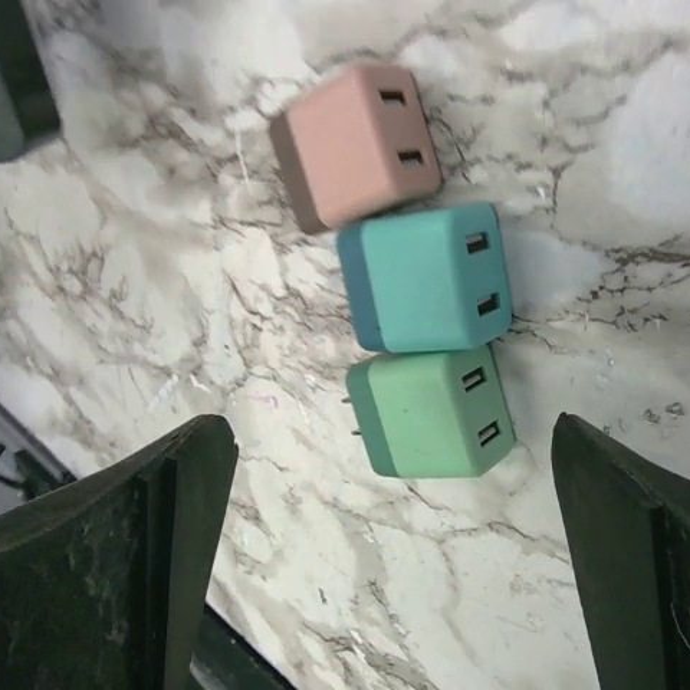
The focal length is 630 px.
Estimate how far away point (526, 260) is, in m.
0.185
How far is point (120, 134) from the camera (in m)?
0.314
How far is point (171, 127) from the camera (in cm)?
28.2
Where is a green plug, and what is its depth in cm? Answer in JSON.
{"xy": [427, 398], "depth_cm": 19.1}
